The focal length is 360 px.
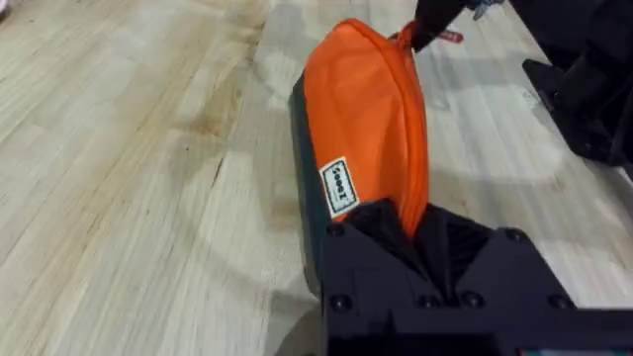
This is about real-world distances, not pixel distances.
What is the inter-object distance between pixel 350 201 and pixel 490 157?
235 mm

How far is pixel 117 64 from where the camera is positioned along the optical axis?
312 mm

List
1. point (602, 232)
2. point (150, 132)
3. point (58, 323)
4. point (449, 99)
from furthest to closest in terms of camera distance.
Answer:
point (449, 99) → point (602, 232) → point (150, 132) → point (58, 323)

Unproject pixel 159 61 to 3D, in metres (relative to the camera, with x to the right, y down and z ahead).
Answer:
(-0.141, -0.110, 0.330)

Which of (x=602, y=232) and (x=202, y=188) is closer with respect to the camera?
(x=202, y=188)

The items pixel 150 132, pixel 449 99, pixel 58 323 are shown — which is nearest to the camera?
pixel 58 323

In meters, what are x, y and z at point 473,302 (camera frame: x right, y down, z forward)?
(0.058, 0.044, 0.132)

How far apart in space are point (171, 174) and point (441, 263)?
7.44 inches

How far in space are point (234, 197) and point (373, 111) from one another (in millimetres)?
116

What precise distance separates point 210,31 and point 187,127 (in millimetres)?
152

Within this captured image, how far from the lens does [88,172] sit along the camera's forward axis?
0.239m

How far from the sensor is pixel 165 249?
220mm

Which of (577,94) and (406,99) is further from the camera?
(577,94)

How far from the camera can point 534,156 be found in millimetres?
394

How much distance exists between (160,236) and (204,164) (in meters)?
0.066

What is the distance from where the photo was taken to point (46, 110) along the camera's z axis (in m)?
0.262

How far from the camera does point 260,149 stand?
0.293m

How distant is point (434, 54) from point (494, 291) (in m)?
0.426

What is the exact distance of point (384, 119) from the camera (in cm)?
20.0

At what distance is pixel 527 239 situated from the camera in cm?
15.8

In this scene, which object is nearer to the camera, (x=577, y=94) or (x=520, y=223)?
(x=520, y=223)

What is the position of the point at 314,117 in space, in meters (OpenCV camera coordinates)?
(0.000, -0.041, 0.230)

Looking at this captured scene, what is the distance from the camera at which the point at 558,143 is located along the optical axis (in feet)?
1.400
